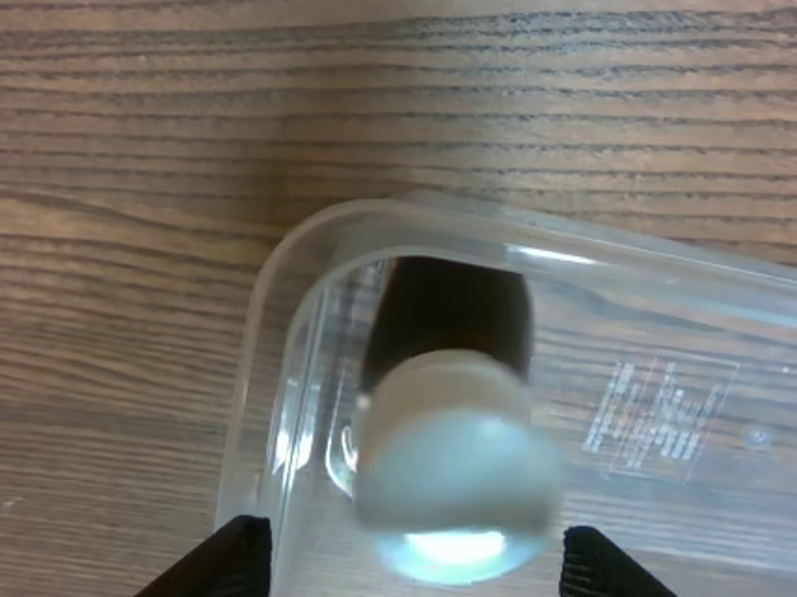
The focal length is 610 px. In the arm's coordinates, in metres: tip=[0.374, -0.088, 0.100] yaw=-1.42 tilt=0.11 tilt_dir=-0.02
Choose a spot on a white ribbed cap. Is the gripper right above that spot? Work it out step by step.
White ribbed cap: pixel (438, 536)
Where the gripper would land: (407, 328)
Offset right in the picture ≈ 0.007 m
Offset up in the picture ≈ -0.022 m
Picture right, in the arm's axes = (cos(yaw), sin(yaw)) = (cos(-1.42), sin(-1.42)) = (0.150, -0.989)
Picture up, in the arm's axes = (-sin(yaw), cos(yaw)) = (0.989, 0.150)
Move = offset right × picture right + offset up × picture up = 0.007 × (0.150, -0.989) + (-0.022) × (0.989, 0.150) = (-0.021, -0.010) m
New position = tip + move = (0.374, -0.088) + (-0.021, -0.010) = (0.353, -0.098) m
Distance to move = √((-0.021)² + (-0.010)²) = 0.023 m
Lined up (within 0.02 m)? 0.023 ≥ 0.02, so no
